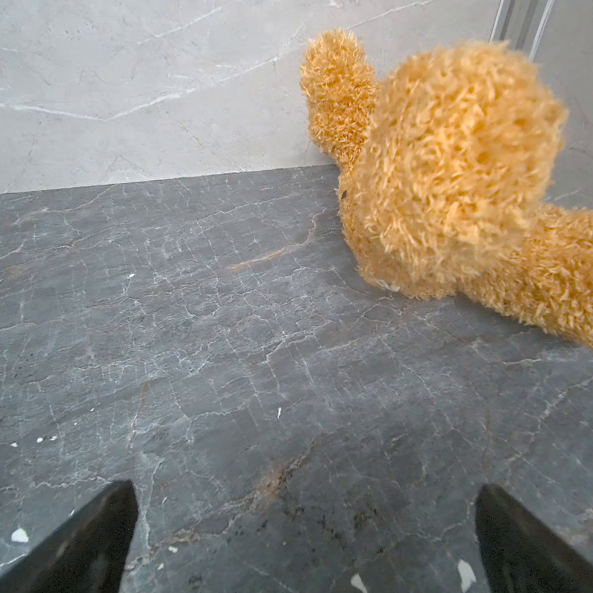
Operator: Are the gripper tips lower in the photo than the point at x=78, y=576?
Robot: No
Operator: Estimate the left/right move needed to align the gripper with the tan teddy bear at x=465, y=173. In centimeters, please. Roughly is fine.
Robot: Right 5 cm
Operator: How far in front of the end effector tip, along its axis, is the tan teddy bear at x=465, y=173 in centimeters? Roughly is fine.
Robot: 5 cm
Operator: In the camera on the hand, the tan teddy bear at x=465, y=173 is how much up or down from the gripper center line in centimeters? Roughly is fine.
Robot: Up 7 cm
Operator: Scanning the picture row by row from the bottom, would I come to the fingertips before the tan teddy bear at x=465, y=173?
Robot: Yes
